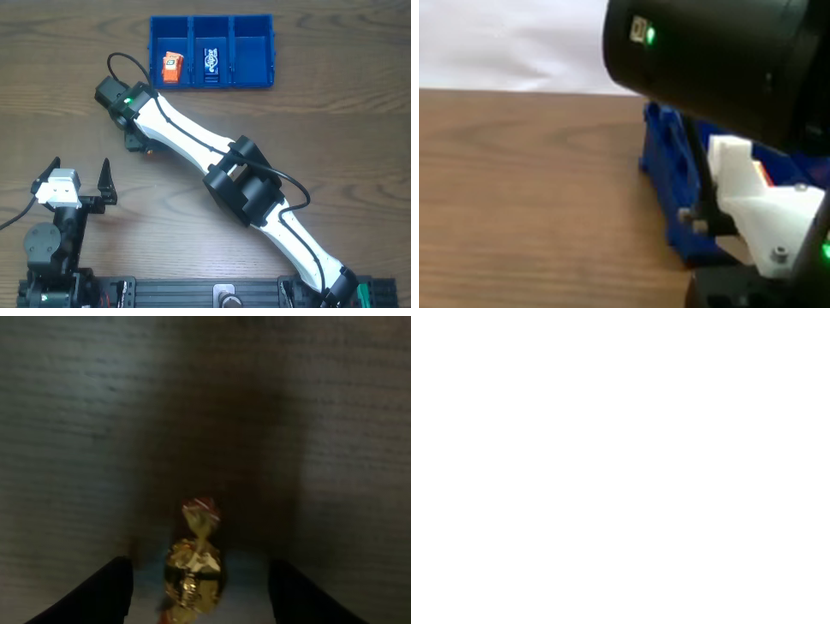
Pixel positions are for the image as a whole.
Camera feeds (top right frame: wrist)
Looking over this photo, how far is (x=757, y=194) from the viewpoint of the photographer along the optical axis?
0.839 feet

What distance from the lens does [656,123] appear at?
1.502ft

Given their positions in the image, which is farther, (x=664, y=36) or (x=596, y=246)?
(x=596, y=246)

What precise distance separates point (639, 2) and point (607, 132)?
38.8 centimetres

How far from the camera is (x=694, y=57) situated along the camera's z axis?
0.539ft

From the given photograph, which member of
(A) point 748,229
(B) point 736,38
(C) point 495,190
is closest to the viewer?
(B) point 736,38

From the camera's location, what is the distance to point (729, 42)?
16.0 cm

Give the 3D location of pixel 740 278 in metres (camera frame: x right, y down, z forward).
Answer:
(0.040, 0.044, 0.220)

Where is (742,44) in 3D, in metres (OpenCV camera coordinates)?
(0.028, -0.027, 0.158)

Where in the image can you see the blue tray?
(675, 196)

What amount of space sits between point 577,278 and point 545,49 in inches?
10.95

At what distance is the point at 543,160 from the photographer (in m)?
0.50

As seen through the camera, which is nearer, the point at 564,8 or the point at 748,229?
the point at 748,229

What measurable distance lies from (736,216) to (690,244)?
0.447 ft

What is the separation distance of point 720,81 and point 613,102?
17.85 inches

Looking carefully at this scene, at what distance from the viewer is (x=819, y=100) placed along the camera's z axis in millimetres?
161

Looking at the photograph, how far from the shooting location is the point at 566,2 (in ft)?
1.85

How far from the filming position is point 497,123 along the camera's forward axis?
0.55 m
